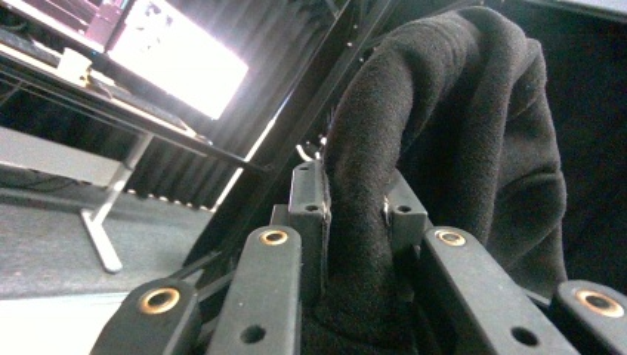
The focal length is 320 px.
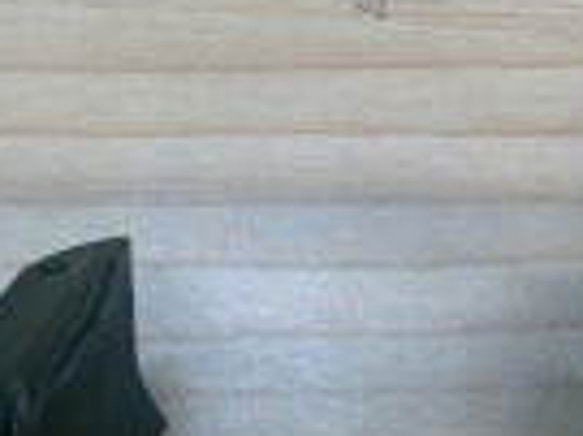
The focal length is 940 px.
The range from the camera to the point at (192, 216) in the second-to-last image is 8 ft.
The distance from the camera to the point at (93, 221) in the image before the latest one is 6 ft.
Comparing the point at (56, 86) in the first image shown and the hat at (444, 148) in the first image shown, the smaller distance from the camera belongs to the hat at (444, 148) in the first image shown.
